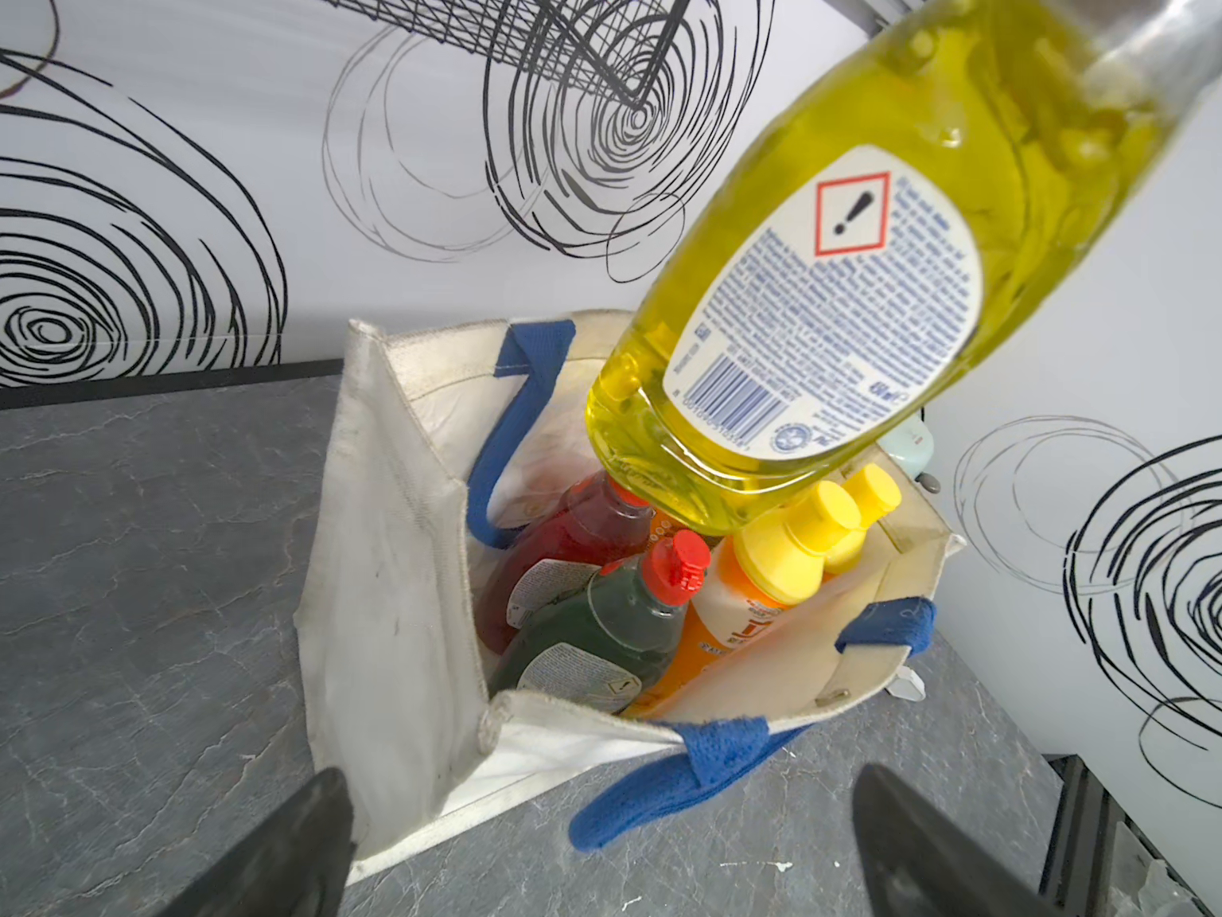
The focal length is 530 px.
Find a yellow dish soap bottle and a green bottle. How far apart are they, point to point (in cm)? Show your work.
Yellow dish soap bottle: at (921, 197), depth ≈ 12.4 cm
Green bottle: at (593, 648), depth ≈ 28.7 cm
Difference across the image ≈ 16.6 cm
Depth difference = 28.7 − 12.4 = 16.3 cm
Total distance = √(difference across the image² + depth difference²) = √(16.6² + 16.3²) = 23.3 cm
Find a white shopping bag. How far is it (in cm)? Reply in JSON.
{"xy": [444, 754], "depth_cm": 16.4}
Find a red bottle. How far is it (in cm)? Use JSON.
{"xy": [598, 522], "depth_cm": 29.8}
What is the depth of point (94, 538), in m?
0.33
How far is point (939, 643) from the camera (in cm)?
66.3
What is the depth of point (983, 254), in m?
0.13
